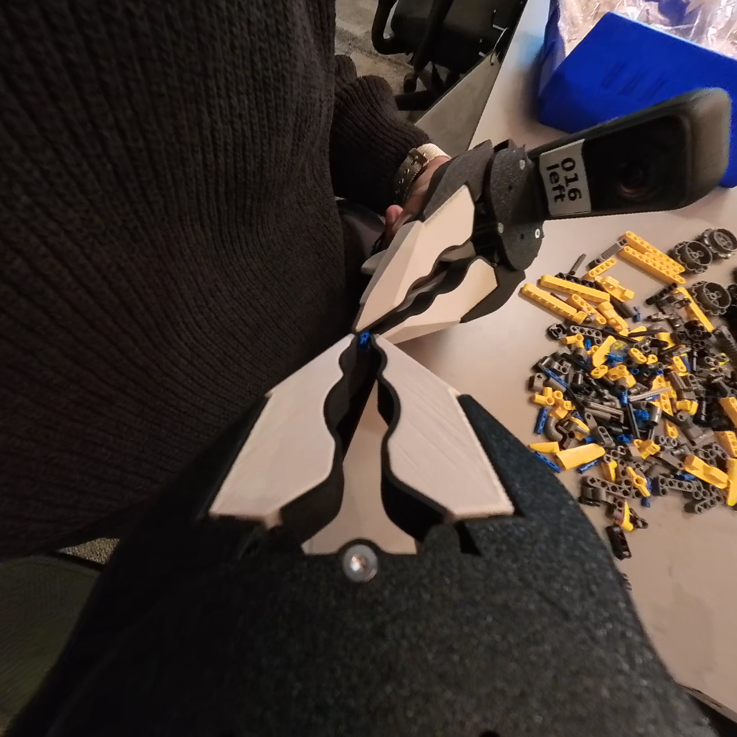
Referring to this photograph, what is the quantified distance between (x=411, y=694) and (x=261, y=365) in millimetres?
178

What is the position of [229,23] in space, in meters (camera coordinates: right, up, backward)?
(-0.050, 0.125, -0.112)

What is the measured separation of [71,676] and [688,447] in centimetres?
39.3

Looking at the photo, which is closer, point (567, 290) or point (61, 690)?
point (61, 690)

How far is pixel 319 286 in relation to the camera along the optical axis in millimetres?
229

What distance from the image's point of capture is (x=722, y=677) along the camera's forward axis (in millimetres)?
223

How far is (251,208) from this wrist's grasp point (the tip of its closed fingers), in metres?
0.09

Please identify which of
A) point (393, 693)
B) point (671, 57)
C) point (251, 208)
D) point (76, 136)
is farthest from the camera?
point (671, 57)

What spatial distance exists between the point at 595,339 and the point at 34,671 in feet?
1.68

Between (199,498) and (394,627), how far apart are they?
0.153 feet

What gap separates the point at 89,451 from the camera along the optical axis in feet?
0.44

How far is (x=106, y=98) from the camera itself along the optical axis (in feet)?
0.30

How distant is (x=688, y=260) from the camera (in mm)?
328

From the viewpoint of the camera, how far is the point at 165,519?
0.206 feet

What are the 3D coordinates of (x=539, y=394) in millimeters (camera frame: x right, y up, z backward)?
(149, -23, -270)

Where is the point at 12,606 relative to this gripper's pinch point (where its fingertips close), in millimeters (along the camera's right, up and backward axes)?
(-268, -193, -79)

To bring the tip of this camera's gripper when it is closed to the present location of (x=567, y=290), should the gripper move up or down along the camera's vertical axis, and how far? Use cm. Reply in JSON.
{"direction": "up", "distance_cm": 6.3}

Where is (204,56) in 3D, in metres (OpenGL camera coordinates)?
(-0.058, 0.110, -0.109)

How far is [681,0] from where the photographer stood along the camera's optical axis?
36.6 centimetres

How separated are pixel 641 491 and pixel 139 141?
0.37 m

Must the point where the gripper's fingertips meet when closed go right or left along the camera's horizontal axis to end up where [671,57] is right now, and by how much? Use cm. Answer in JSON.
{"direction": "right", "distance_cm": 28.6}

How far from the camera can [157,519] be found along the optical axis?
63 mm

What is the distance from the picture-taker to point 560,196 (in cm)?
19.1

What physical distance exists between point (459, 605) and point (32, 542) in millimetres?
189

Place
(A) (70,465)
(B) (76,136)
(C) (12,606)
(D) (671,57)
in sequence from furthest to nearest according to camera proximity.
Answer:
(D) (671,57)
(C) (12,606)
(A) (70,465)
(B) (76,136)

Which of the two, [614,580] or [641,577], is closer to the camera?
[614,580]

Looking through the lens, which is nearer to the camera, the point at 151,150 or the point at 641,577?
the point at 151,150
